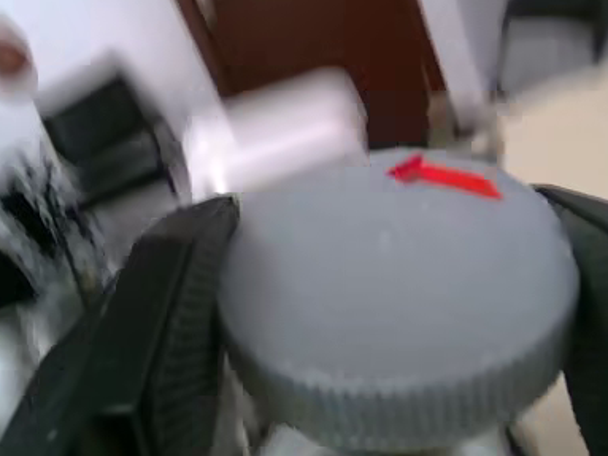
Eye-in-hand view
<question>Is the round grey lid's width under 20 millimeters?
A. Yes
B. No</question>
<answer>B</answer>
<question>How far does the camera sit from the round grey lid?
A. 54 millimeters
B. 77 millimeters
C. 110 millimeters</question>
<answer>B</answer>
